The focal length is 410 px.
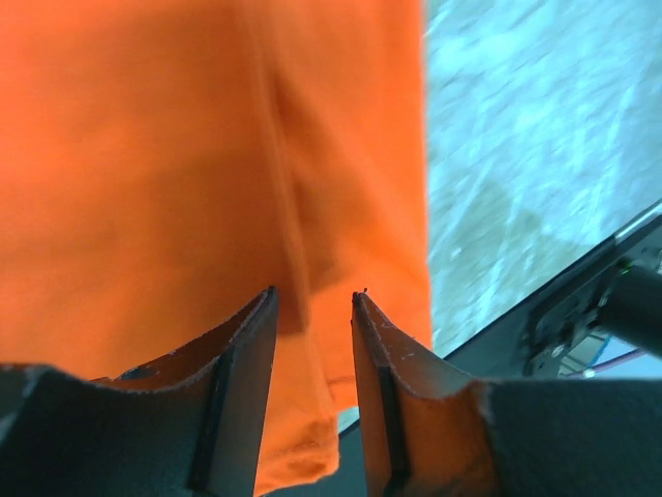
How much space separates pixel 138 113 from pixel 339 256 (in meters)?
0.097

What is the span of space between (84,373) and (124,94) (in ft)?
0.308

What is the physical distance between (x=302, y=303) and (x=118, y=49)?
0.113 metres

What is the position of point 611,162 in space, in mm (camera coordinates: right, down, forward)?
(201, -63, 285)

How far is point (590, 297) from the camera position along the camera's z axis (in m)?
0.325

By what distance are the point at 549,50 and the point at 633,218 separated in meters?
0.214

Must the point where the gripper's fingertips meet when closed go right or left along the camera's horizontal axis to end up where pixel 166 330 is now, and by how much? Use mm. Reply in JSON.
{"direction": "left", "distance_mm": 55}

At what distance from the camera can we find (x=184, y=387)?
0.061 metres

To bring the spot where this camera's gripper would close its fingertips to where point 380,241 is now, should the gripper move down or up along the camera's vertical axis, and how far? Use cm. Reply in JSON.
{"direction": "up", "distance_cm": 2.2}

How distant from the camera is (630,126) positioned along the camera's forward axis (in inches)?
11.08

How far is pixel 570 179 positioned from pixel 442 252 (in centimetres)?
11.7

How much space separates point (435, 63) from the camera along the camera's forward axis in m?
0.170

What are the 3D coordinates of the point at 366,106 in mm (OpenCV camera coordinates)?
(15, -59, 166)

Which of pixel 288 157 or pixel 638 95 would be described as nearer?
pixel 288 157

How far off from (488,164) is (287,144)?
117 mm

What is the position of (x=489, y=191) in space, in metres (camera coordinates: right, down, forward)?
(0.088, -0.033, 0.221)

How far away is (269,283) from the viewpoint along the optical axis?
6.55 inches

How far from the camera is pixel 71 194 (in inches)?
4.74

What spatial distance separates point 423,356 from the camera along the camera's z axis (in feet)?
0.283

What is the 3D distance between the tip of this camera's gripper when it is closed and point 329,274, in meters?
0.034

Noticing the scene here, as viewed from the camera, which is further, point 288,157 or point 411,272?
point 411,272

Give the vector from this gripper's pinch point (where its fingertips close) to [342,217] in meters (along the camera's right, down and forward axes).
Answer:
(0.012, -0.032, 0.025)

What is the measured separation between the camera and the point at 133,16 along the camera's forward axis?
0.113 m

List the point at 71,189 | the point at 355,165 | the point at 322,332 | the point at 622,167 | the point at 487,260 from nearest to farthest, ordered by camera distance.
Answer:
the point at 71,189, the point at 355,165, the point at 322,332, the point at 487,260, the point at 622,167

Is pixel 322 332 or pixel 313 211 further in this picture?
pixel 322 332

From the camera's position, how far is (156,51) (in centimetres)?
12.0

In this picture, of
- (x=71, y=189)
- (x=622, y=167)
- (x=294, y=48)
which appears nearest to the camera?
(x=71, y=189)
